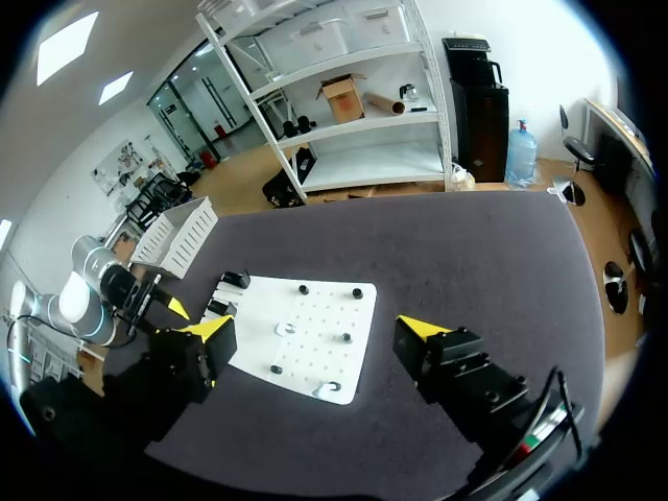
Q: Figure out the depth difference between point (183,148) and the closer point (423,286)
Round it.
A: 3.1 m.
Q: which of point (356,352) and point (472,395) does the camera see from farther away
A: Point (356,352).
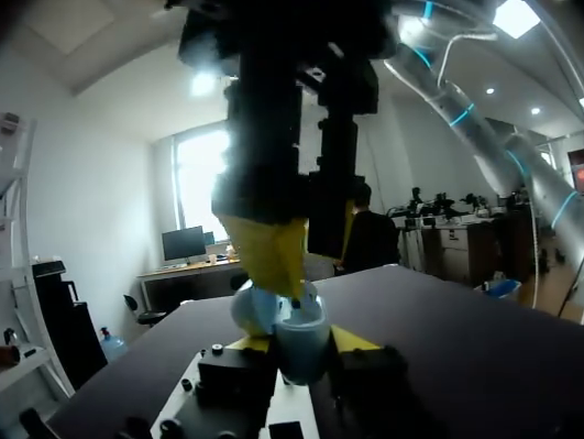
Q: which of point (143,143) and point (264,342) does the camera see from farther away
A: Point (143,143).
